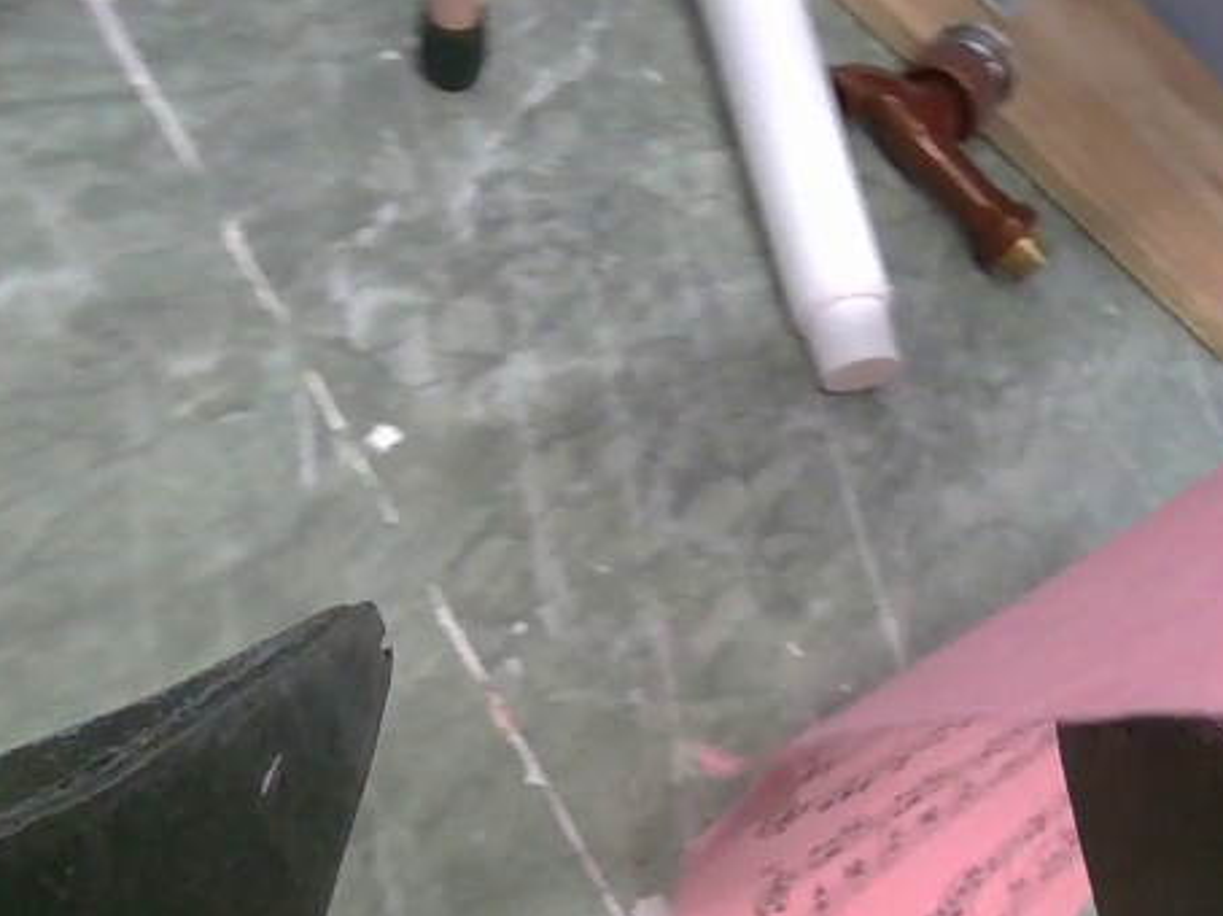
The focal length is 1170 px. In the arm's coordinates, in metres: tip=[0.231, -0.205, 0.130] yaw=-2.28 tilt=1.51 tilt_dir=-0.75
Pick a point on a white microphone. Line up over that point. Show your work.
White microphone: pixel (769, 52)
Spot straight below the gripper: (400, 863)
Gap right in the picture ≈ 0.058 m
Gap up in the picture ≈ 0.264 m
Picture right, in the arm's axes = (cos(yaw), sin(yaw)) = (cos(-2.28), sin(-2.28)) = (-0.651, -0.759)
Picture up, in the arm's axes = (-sin(yaw), cos(yaw)) = (0.759, -0.651)
Move = gap right · picture right + gap up · picture up = 0.058 · (-0.651, -0.759) + 0.264 · (0.759, -0.651) = (0.163, -0.216) m
New position = tip + move = (0.231, -0.205) + (0.163, -0.216) = (0.394, -0.421) m
Length of the move = √(0.163² + (-0.216)²) = 0.271 m
Lined up before the move (within 0.02 m)? 0.271 ≥ 0.02, so no
